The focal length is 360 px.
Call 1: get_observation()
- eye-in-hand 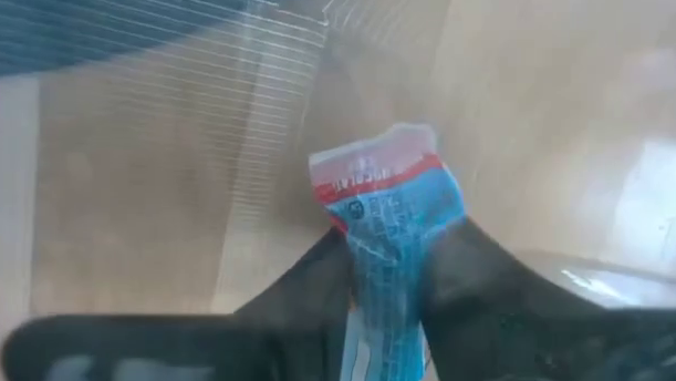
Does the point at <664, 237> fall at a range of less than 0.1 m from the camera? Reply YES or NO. NO
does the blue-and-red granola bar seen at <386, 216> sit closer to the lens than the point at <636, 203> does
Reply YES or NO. YES
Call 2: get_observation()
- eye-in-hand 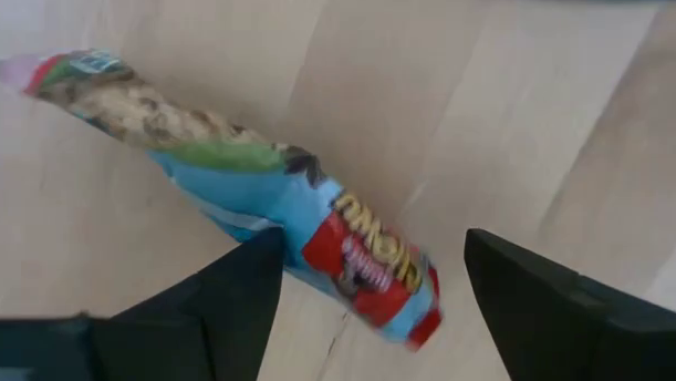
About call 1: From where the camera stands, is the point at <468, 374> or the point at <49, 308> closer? the point at <468, 374>
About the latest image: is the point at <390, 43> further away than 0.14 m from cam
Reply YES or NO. NO
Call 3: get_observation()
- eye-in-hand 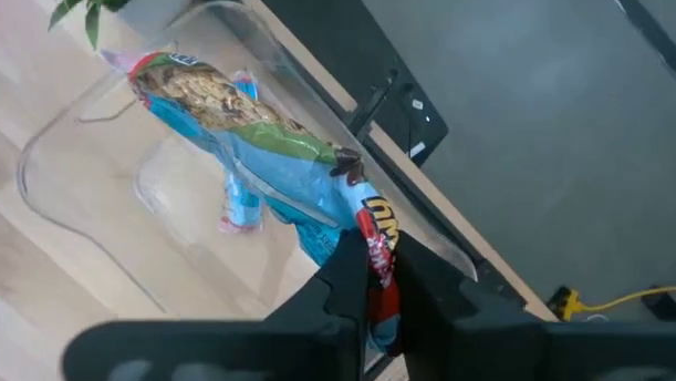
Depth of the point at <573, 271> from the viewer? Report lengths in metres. 1.279 m
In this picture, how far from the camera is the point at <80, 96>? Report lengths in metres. 0.297 m
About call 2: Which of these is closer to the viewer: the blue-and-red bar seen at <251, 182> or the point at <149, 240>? the blue-and-red bar seen at <251, 182>
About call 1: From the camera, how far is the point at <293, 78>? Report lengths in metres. 0.099 m
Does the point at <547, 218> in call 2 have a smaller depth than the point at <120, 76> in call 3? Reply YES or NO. YES
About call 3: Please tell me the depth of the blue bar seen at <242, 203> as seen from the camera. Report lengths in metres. 0.287 m
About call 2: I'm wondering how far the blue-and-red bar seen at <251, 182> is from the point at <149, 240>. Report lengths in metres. 0.059 m
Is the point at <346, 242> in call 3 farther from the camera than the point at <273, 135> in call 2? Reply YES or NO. NO
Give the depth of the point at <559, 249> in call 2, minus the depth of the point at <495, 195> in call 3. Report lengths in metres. -1.107 m
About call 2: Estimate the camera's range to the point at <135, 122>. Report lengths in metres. 0.085 m
